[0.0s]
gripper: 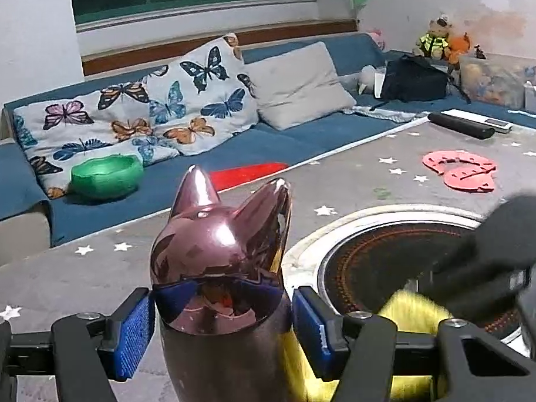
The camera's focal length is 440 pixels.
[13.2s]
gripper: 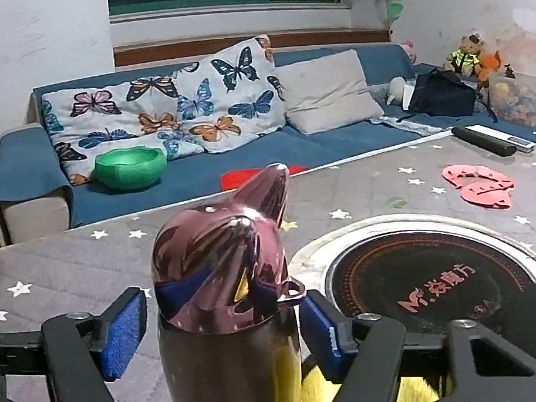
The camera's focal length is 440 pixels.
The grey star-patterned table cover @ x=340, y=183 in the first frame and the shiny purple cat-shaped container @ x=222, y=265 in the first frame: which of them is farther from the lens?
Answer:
The grey star-patterned table cover
